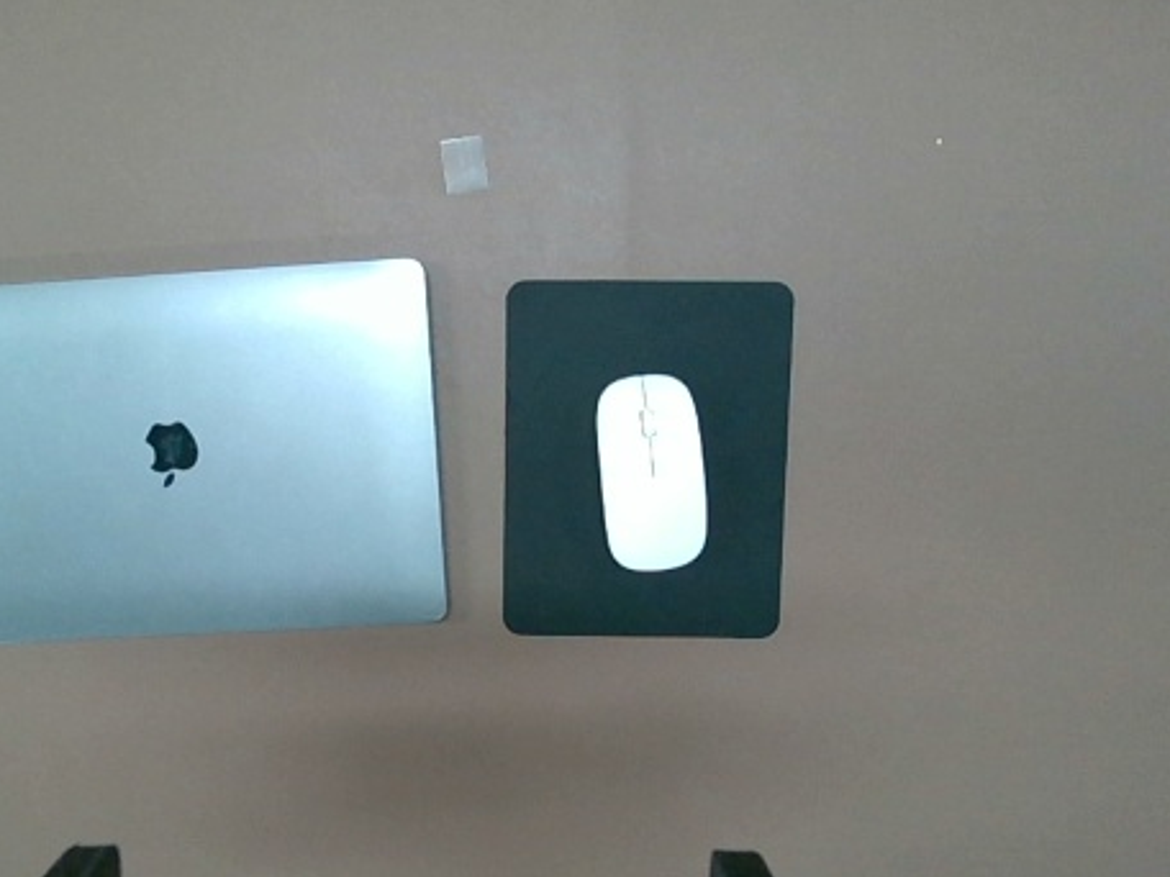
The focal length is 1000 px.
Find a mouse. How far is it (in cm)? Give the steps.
Position in the image: (650, 470)
Edges: (643, 374), (661, 571)
Apparent span = √((661 - 643)² + (571 - 374)²) = 198 px
Physical span ≈ 11.5 cm
Depth = focal length · physical span / apparent span = 1000 · 11.5 / 198 = 58.1 cm
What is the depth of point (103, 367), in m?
0.576
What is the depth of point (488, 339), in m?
0.574
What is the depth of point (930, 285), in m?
0.560
